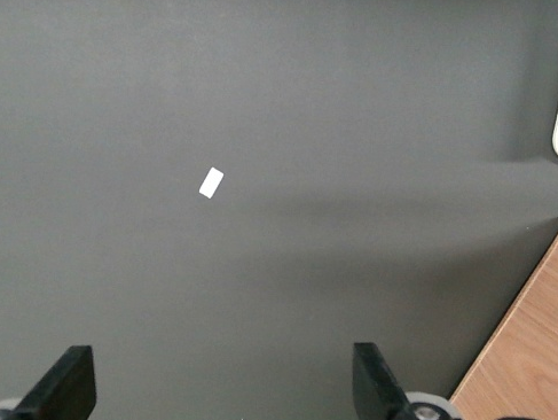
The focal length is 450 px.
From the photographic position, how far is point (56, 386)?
112 millimetres

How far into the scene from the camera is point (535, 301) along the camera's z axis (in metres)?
0.595

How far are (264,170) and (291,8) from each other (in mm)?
193

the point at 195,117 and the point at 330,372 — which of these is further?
the point at 330,372

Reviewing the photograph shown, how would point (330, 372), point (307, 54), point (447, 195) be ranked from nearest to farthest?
point (307, 54), point (447, 195), point (330, 372)

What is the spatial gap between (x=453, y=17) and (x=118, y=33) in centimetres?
39.0

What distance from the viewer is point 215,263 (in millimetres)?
593

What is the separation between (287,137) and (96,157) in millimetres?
240

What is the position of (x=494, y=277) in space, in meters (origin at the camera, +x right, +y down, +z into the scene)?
(0.294, 0.091, 0.625)

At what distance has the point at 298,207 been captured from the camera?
578 mm

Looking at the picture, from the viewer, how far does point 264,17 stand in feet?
1.680

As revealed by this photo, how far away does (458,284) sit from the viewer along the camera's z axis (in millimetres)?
626

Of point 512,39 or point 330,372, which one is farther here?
point 330,372

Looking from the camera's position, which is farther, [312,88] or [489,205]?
[489,205]

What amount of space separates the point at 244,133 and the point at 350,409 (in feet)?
1.471

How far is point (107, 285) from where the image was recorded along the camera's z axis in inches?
23.32

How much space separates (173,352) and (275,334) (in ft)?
0.485

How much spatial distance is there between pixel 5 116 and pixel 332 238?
0.439 m

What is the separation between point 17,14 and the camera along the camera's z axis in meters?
0.492

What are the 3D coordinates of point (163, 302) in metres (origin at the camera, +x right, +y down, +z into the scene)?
(-0.160, 0.127, 0.605)

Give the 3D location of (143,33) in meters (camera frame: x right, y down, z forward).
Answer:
(-0.159, -0.206, 0.508)

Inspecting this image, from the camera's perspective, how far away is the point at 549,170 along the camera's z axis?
58.2 cm

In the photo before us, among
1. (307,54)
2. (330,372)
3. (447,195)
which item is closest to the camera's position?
(307,54)
